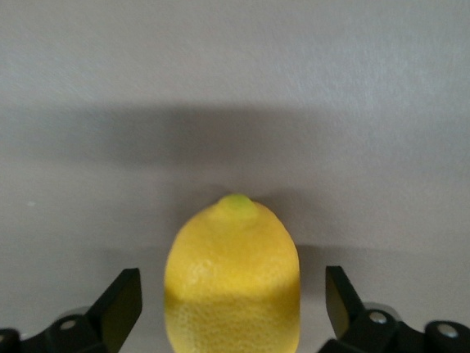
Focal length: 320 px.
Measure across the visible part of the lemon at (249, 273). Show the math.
Physical size ≈ 5.8 cm
Endpoints: (164, 273), (299, 273)
Apparent size = 299 - 164 = 135 px
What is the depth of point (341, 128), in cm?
15.7
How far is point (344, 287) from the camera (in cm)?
12.5
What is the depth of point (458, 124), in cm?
15.3
